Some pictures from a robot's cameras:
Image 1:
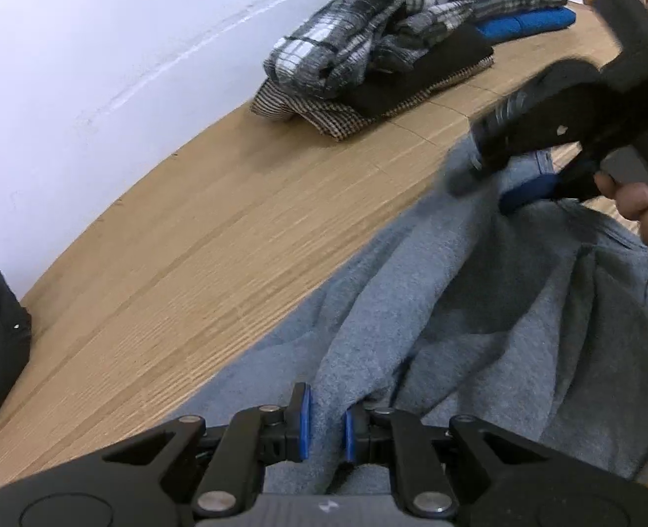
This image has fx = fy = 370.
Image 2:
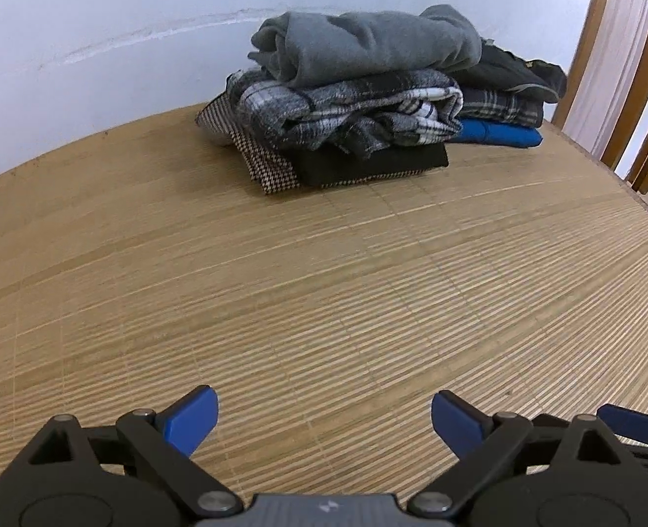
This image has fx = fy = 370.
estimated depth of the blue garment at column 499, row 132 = 54.6 cm
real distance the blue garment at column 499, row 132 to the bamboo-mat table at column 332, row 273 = 43.2 cm
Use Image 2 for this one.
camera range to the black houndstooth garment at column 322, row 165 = 40.2 cm
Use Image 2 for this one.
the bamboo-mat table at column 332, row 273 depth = 32.1 cm
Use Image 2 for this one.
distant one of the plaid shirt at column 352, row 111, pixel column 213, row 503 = the plaid shirt at column 352, row 111
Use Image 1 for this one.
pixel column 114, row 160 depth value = 61.0 cm
